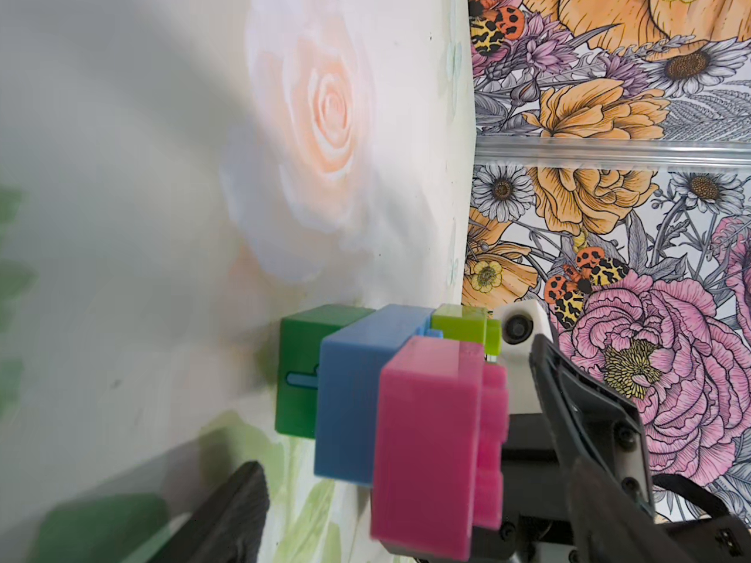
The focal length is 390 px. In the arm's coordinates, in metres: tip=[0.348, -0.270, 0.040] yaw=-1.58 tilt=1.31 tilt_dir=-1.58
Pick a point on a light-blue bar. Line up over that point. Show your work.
Light-blue bar: pixel (353, 402)
Going straight down, the gripper lands at: (287, 449)
Error right in the image ~ -0.002 m
Error up in the image ~ 0.023 m
Image right, in the arm's axes = (cos(yaw), sin(yaw)) = (cos(-1.58), sin(-1.58)) = (-0.009, -1.000)
Image up, in the arm's axes = (-sin(yaw), cos(yaw)) = (1.000, -0.009)
Move = error right * image right + error up * image up = -0.002 * (-0.009, -1.000) + 0.023 * (1.000, -0.009) = (0.023, 0.002) m
Target = tip + move = (0.348, -0.270) + (0.023, 0.002) = (0.371, -0.268) m
Distance to move = sqrt(0.023**2 + 0.002**2) = 0.023 m
Already lined up (within 0.02 m)? 0.023 >= 0.02, so no
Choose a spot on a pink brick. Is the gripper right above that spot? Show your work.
Pink brick: pixel (431, 444)
Going straight down, the gripper lands at: (287, 449)
Error right in the image ~ -0.010 m (measured parallel to the ground, though from here the point appears right of the landing spot)
Error up in the image ~ 0.026 m
Image right, in the arm's axes = (cos(yaw), sin(yaw)) = (cos(-1.58), sin(-1.58)) = (-0.009, -1.000)
Image up, in the arm's axes = (-sin(yaw), cos(yaw)) = (1.000, -0.009)
Move = error right * image right + error up * image up = -0.010 * (-0.009, -1.000) + 0.026 * (1.000, -0.009) = (0.026, 0.010) m
Target = tip + move = (0.348, -0.270) + (0.026, 0.010) = (0.374, -0.260) m
Distance to move = sqrt(0.026**2 + 0.010**2) = 0.028 m
Lined up (within 0.02 m)? 0.028 >= 0.02, so no
